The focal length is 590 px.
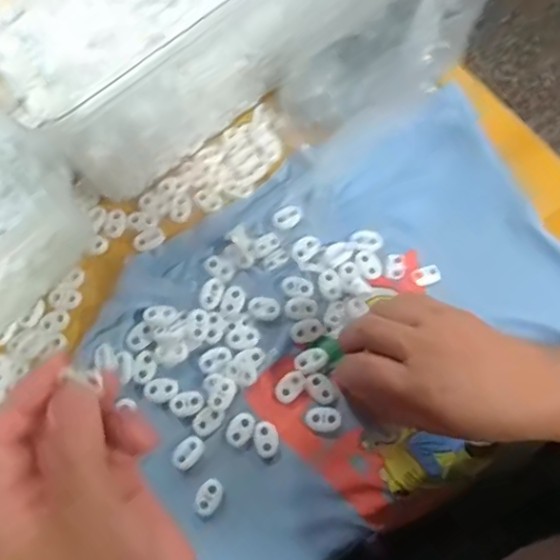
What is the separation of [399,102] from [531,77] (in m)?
0.788

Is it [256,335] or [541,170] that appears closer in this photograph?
[256,335]

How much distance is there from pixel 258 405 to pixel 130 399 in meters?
0.085

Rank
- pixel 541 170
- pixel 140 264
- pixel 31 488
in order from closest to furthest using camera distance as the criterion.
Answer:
1. pixel 31 488
2. pixel 140 264
3. pixel 541 170

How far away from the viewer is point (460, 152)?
43.5 centimetres

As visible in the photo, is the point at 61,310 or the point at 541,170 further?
the point at 541,170

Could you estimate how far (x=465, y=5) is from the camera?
36.2cm

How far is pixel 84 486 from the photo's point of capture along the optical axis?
0.708 ft

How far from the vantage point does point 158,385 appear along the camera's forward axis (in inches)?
15.49

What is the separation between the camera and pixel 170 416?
0.393m

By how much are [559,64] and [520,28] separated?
0.324 ft

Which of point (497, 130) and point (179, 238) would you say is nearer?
point (179, 238)

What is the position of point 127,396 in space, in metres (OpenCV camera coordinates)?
(-0.101, 0.077, 0.389)

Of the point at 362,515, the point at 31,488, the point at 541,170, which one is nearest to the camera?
the point at 31,488

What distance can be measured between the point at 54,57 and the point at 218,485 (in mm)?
312

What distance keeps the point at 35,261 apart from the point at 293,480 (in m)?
0.216

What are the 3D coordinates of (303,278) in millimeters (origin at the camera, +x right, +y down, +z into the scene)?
(16, -1, 413)

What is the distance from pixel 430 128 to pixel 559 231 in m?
0.140

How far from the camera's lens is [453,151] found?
1.430 feet

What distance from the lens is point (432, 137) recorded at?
1.436 ft

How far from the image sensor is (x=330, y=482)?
1.242ft

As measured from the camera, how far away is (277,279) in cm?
41.7

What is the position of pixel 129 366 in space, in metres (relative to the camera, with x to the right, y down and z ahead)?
(-0.102, 0.058, 0.396)
